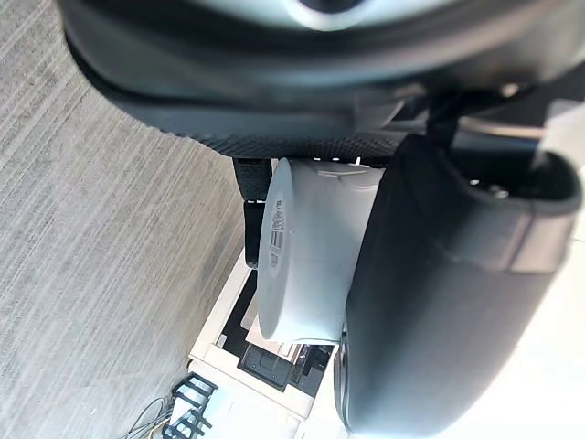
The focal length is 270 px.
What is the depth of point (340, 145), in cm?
8.6
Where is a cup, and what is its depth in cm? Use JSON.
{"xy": [307, 262], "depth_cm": 8.0}
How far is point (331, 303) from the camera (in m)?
0.08
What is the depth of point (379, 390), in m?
0.06
